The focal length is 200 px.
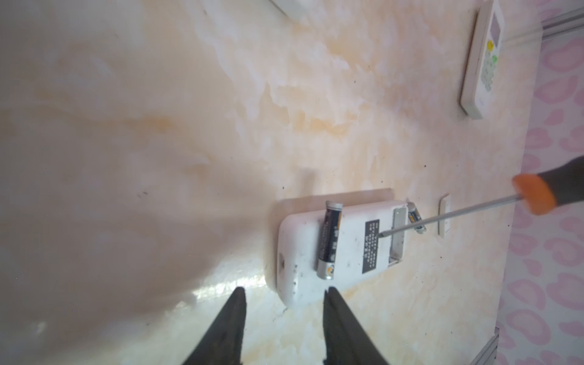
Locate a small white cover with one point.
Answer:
(444, 219)

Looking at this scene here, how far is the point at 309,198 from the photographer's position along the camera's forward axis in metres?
0.14

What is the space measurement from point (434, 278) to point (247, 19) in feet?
1.12

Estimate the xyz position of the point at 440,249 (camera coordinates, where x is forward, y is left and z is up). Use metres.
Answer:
(0.274, -0.211, -0.084)

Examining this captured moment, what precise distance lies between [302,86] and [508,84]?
47.9 centimetres

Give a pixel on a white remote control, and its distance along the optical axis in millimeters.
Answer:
(353, 253), 144 millimeters

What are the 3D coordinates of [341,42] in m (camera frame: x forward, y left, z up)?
(0.143, -0.040, 0.092)

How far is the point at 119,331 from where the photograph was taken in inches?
3.51

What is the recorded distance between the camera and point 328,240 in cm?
12.1

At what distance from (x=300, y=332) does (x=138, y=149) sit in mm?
150

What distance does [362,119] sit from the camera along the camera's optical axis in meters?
0.16

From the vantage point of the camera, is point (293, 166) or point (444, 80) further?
point (444, 80)

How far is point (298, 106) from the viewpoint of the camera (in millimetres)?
129

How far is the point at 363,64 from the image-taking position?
158 mm

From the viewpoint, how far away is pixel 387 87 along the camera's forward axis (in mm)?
177

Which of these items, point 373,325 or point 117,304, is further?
point 373,325

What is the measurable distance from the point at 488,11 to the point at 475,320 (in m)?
0.50

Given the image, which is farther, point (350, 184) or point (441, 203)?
point (441, 203)

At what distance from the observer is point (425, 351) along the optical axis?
11.05 inches
